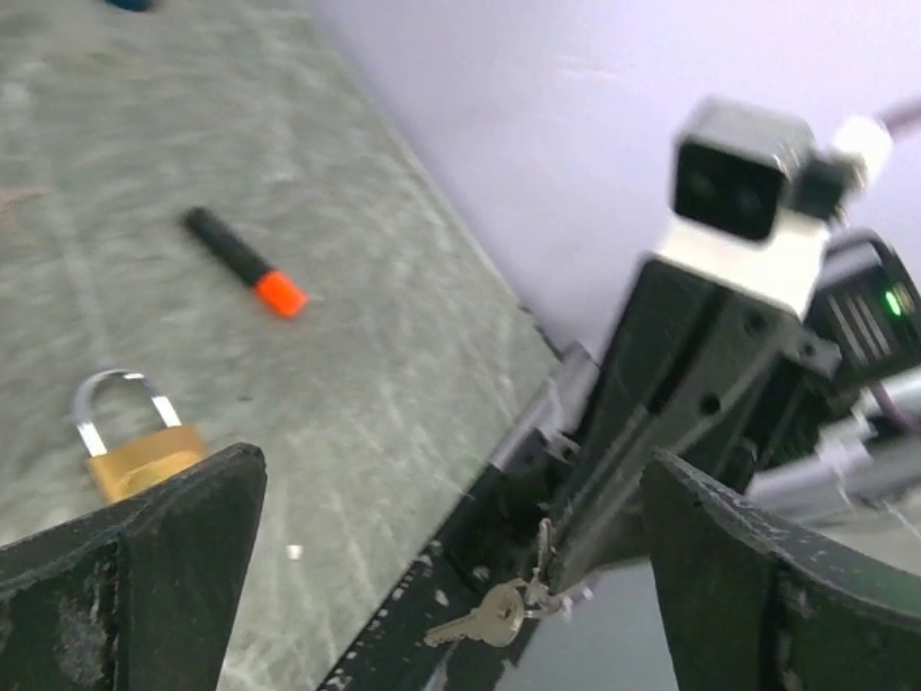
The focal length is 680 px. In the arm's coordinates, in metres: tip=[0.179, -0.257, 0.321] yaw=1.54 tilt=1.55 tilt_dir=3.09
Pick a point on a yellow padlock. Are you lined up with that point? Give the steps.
Yellow padlock: pixel (127, 468)
Where the gripper would land if it went straight down: (37, 687)
Gap right in the picture ≈ 0.000 m
Gap up in the picture ≈ 0.116 m
Picture right, in the arm's axes = (cos(yaw), sin(yaw)) = (cos(1.54), sin(1.54)) = (0.031, 1.000)
Picture up, in the arm's axes = (-sin(yaw), cos(yaw)) = (-1.000, 0.031)
Move = gap right × picture right + gap up × picture up = 0.000 × (0.031, 1.000) + 0.116 × (-1.000, 0.031) = (-0.116, 0.004) m
New position = tip + move = (0.179, -0.257) + (-0.116, 0.004) = (0.063, -0.253) m
Distance to move = √((-0.116)² + 0.004²) = 0.116 m
Lined up (within 0.02 m)? 0.116 ≥ 0.02, so no
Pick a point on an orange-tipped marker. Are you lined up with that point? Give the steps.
Orange-tipped marker: pixel (261, 277)
Where the gripper would land if it went straight down: (37, 687)
Gap right in the picture ≈ 0.043 m
Gap up in the picture ≈ 0.298 m
Picture right, in the arm's axes = (cos(yaw), sin(yaw)) = (cos(1.54), sin(1.54)) = (0.031, 1.000)
Picture up, in the arm's axes = (-sin(yaw), cos(yaw)) = (-1.000, 0.031)
Move = gap right × picture right + gap up × picture up = 0.043 × (0.031, 1.000) + 0.298 × (-1.000, 0.031) = (-0.297, 0.052) m
New position = tip + move = (0.179, -0.257) + (-0.297, 0.052) = (-0.118, -0.205) m
Distance to move = √((-0.297)² + 0.052²) = 0.302 m
Lined up (within 0.02 m)? 0.302 ≥ 0.02, so no
